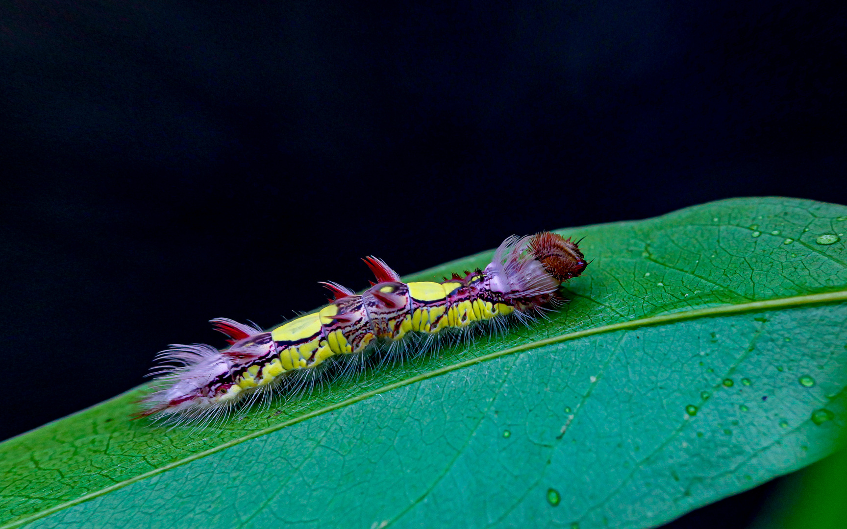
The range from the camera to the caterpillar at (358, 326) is 0.058 metres.
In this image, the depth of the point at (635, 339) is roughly 0.045 metres.
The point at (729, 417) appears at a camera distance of 0.037 metres.
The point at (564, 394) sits 0.043 metres from the camera.
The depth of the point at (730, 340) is 0.042 metres.
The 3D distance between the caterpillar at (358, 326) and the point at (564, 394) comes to 0.025 metres.
